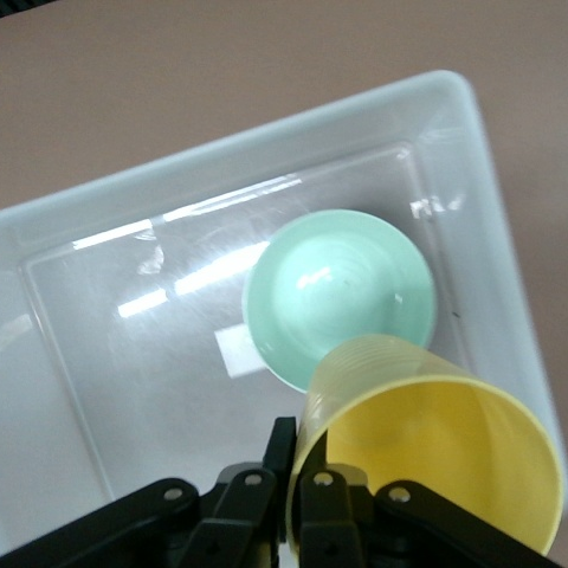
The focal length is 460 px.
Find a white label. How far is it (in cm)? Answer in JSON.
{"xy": [236, 352], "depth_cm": 33.9}
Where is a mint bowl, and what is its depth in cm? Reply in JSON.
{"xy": [340, 294], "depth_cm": 33.3}
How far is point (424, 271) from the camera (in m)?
0.288
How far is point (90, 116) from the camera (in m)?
0.322
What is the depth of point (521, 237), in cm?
32.8
